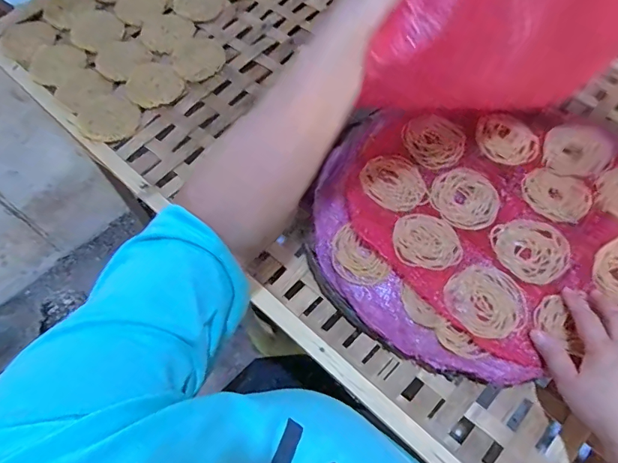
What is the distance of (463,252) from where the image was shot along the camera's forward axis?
1.516ft

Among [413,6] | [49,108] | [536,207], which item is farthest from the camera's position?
[49,108]

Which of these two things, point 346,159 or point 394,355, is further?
point 346,159

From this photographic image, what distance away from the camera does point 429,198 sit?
1.640 ft

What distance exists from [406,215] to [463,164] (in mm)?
104

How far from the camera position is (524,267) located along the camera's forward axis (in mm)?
453

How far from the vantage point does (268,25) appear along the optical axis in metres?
0.682

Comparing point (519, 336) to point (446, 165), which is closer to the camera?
point (519, 336)

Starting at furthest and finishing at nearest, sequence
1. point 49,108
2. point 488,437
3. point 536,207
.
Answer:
point 49,108
point 536,207
point 488,437

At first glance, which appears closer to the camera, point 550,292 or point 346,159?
point 550,292

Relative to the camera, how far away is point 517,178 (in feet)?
1.688

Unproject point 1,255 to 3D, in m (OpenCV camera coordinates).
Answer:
(-0.991, 0.076, 1.398)

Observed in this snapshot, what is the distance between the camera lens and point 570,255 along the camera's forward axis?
0.460 m

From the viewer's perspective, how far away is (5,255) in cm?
140.9

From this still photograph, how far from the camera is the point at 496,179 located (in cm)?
51.4

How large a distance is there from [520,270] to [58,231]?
1.482 m

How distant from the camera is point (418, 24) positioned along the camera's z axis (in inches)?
12.77

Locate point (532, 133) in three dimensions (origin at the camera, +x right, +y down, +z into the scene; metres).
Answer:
(0.280, -0.123, 0.543)

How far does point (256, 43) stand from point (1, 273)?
1276 millimetres

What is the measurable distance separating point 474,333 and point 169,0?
659mm

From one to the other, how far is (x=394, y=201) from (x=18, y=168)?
1260 mm

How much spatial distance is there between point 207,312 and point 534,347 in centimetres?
31.5

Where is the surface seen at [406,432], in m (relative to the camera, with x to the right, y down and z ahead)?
(0.092, 0.191, 0.410)
